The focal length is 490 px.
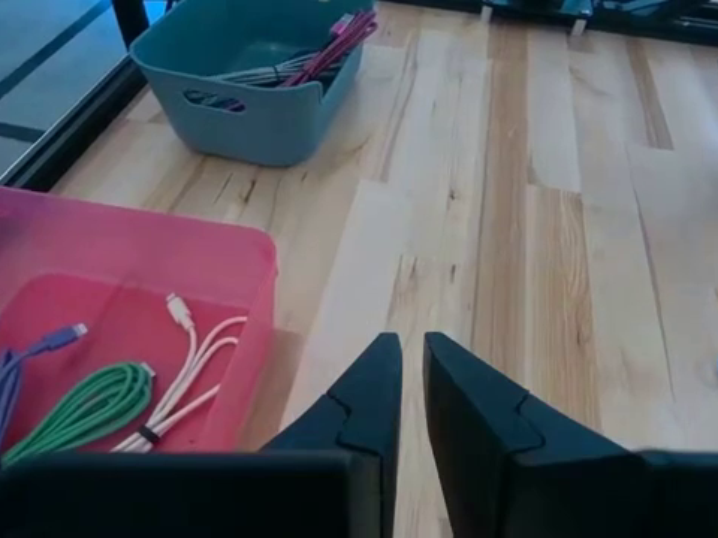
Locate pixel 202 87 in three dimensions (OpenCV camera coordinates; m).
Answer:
(-0.107, -0.125, 0.335)

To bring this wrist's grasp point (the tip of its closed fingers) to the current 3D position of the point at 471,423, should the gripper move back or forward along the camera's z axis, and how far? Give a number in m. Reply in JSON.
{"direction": "back", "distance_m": 0.038}

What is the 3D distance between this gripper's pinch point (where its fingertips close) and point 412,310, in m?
0.203

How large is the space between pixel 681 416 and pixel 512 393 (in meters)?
0.260

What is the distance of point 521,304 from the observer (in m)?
0.315

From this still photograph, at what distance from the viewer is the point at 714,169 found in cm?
40.6

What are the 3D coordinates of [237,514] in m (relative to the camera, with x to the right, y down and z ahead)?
(-0.009, 0.019, 0.036)

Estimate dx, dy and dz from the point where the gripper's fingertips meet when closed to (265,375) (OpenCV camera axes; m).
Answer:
(-0.067, 0.042, 0.172)

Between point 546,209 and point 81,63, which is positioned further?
point 81,63

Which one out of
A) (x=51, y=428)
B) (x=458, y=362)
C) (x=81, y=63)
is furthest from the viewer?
(x=81, y=63)

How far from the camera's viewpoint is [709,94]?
480 millimetres

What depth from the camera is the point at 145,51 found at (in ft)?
1.195

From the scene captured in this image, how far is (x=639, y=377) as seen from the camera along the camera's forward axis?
11.14 inches

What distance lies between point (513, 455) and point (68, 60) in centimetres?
258.1

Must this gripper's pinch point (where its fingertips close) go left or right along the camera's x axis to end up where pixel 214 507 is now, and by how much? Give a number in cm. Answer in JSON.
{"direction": "left", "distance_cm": 2.3}

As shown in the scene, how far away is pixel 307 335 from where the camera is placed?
297 millimetres

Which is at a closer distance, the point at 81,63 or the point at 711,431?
the point at 711,431

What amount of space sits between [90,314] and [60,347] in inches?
1.23

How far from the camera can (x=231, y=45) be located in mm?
474

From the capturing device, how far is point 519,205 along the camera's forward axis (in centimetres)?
37.3

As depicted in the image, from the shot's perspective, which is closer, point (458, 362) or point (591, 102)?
point (458, 362)

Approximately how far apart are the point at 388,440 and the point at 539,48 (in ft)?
1.865

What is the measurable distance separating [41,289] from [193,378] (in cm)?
12.7

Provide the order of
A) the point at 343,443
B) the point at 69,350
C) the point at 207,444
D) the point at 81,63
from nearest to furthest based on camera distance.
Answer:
1. the point at 343,443
2. the point at 207,444
3. the point at 69,350
4. the point at 81,63

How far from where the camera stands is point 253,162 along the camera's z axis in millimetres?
389

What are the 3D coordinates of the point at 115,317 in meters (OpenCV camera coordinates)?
(-0.150, 0.030, 0.300)

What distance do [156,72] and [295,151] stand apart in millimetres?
109
